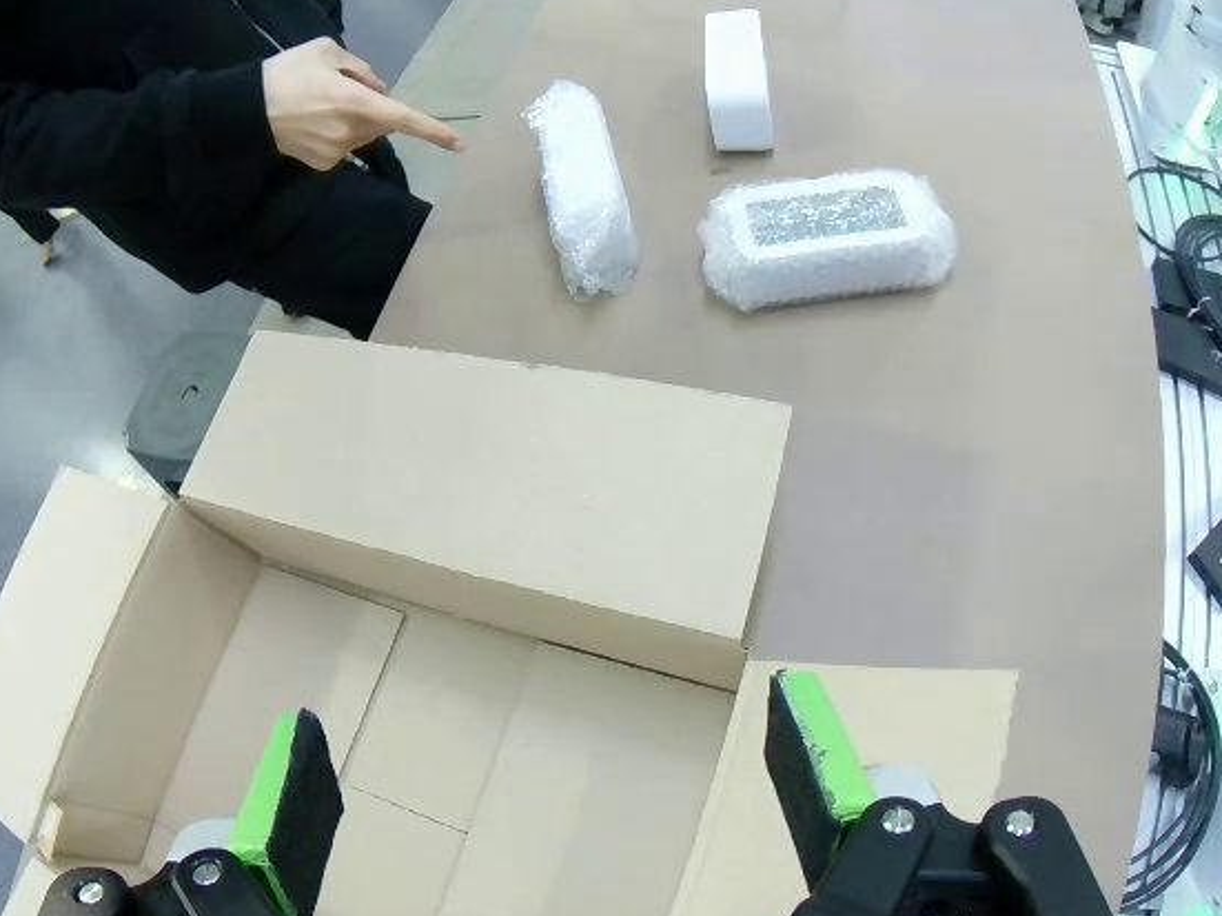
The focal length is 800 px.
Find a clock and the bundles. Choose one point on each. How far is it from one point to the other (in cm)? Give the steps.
Clock: at (739, 76), depth ≈ 54.6 cm
Bundles: at (582, 185), depth ≈ 52.4 cm
Difference in the image plane ≈ 16.7 cm
Depth difference = 54.6 - 52.4 = 2.2 cm
Distance = √(difference in the image plane² + depth difference²) = √(16.7² + 2.2²) = 16.8 cm
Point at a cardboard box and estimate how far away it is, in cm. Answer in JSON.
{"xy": [491, 500], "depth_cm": 40.4}
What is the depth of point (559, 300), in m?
0.586
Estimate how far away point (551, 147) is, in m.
0.549
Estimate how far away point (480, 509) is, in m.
0.405
